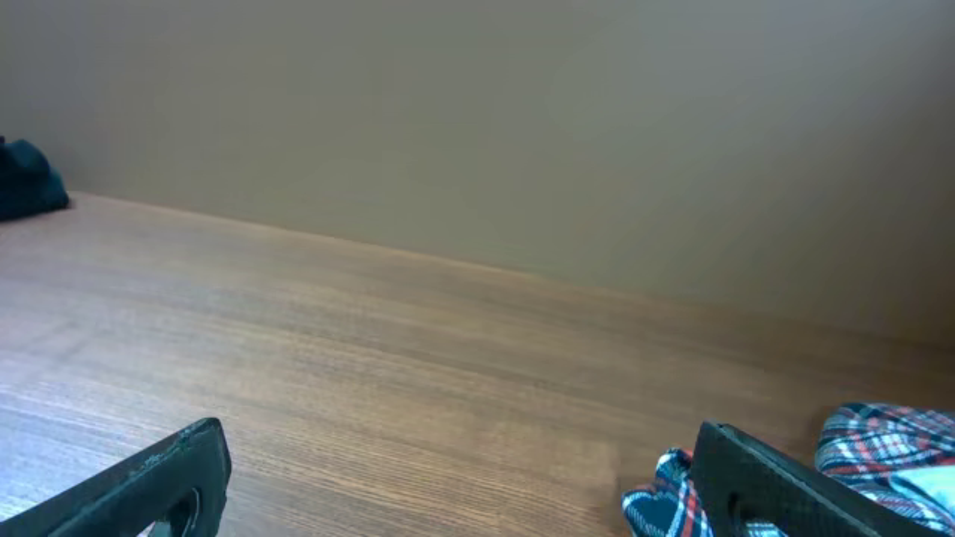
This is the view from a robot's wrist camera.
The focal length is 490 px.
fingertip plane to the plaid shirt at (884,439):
7.4 in
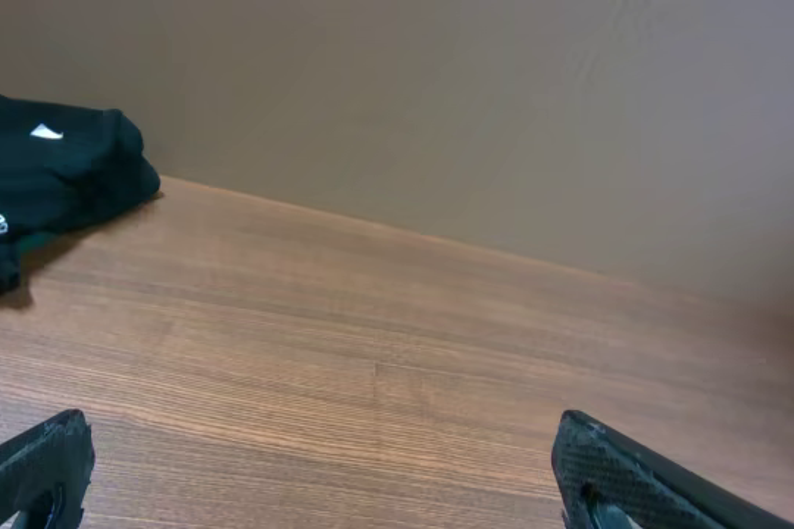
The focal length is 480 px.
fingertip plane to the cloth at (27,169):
13.6 in
